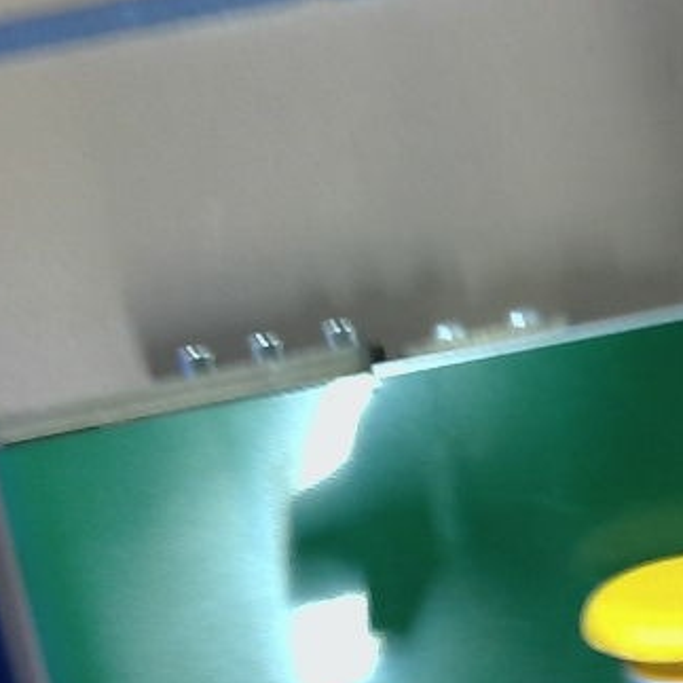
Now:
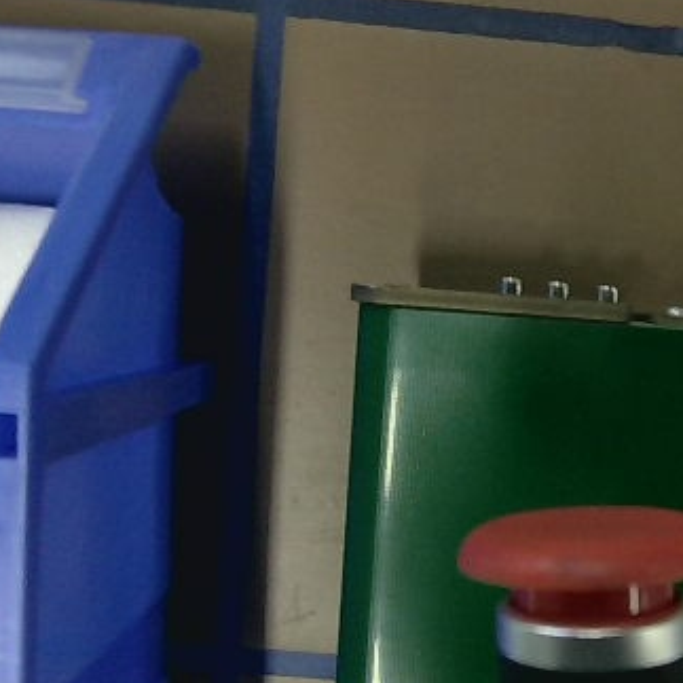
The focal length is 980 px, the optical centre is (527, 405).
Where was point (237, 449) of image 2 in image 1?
out of view
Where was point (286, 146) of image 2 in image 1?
out of view
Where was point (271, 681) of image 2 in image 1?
out of view
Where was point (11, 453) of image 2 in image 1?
out of view
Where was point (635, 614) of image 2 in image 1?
moved
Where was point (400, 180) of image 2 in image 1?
[86, 254]
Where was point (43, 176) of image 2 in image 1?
out of view
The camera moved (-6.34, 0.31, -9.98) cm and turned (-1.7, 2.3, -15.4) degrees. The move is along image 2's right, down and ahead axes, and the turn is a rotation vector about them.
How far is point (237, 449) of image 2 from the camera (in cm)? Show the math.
In image 1: out of view, so can't triangulate
Depth ~ 35.8 cm
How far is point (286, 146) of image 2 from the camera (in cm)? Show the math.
In image 1: out of view, so can't triangulate
Depth ~ 34.5 cm
